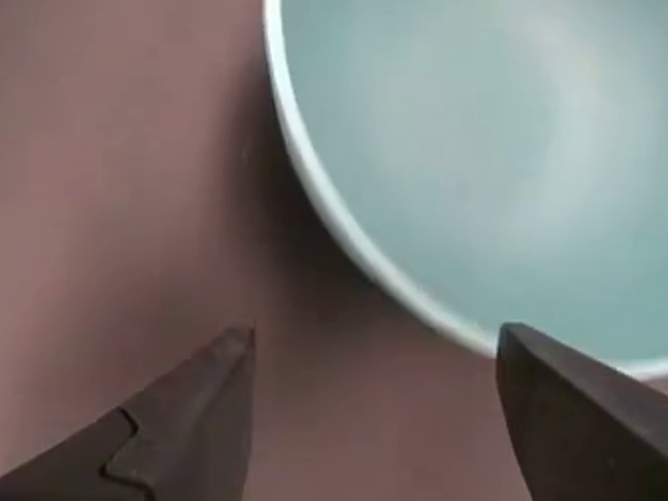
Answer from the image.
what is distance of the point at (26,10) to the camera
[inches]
6.9 inches.
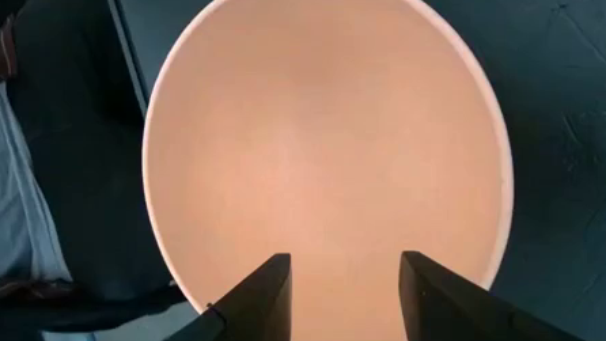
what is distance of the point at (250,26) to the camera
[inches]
6.9 inches.
